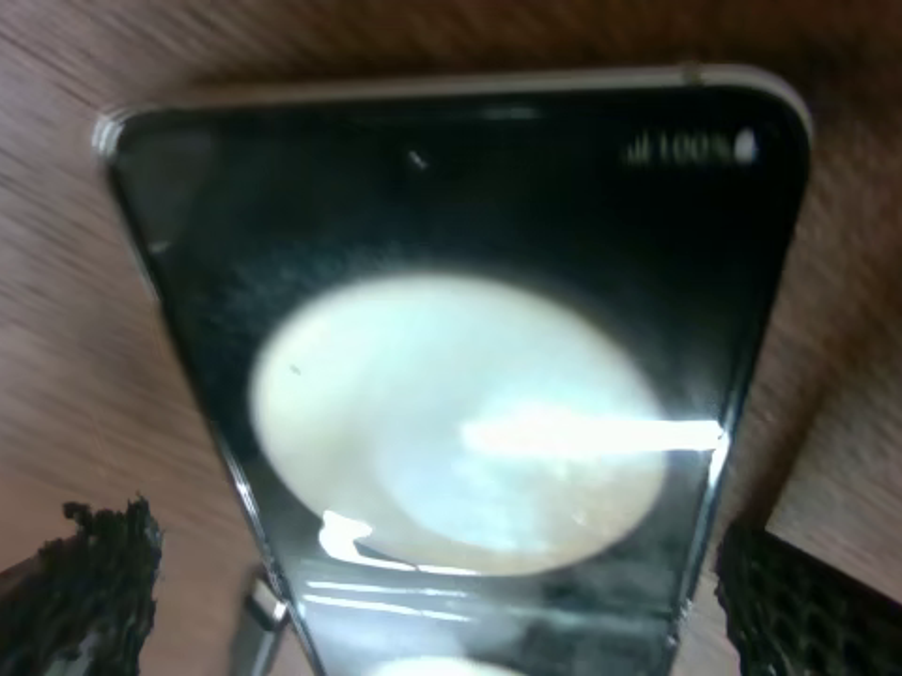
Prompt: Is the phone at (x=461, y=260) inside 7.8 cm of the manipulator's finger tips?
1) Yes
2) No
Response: 1)

